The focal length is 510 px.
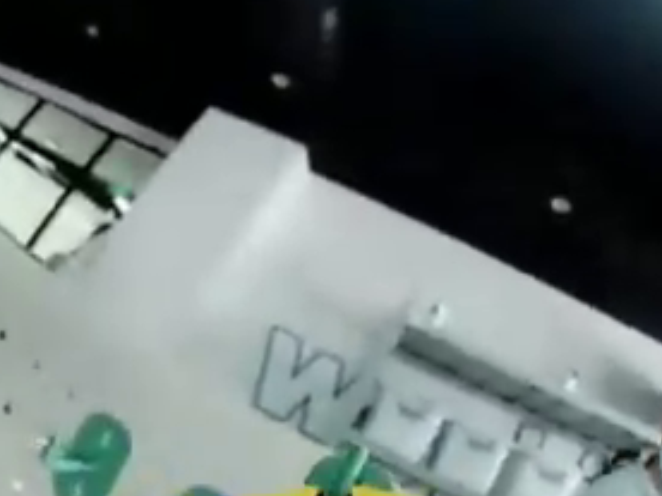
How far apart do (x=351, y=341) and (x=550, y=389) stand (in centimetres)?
106.9

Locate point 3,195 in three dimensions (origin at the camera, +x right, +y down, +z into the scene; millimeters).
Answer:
(-2750, -449, 3624)

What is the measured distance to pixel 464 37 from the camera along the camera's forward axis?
6.157 feet

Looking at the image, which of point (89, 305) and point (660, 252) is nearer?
point (89, 305)

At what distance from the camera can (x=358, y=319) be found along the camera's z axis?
2.713 meters

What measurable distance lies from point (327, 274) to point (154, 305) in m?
0.962

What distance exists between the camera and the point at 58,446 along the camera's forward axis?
0.586 feet

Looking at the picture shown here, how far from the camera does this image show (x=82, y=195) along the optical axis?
11.848ft

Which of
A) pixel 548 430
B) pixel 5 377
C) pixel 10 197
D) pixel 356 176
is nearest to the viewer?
pixel 5 377

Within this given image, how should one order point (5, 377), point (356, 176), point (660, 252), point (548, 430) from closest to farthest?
point (5, 377)
point (660, 252)
point (548, 430)
point (356, 176)

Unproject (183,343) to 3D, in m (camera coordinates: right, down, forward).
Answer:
(-0.781, 0.508, 2.584)

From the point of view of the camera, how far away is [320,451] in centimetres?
17.7

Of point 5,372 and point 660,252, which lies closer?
point 5,372

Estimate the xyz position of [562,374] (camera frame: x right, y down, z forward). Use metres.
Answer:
(1.269, 0.696, 2.527)

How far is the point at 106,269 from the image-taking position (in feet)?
8.567

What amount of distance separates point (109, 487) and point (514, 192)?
2.498 m

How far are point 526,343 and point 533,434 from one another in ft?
1.659

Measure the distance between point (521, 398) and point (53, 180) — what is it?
12.187 ft

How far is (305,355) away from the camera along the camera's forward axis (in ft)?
8.563

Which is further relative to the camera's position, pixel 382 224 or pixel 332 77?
pixel 382 224

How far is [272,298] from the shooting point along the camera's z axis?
2.777 metres

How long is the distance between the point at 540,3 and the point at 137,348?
185.9 centimetres

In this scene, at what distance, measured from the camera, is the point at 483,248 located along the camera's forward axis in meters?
2.894
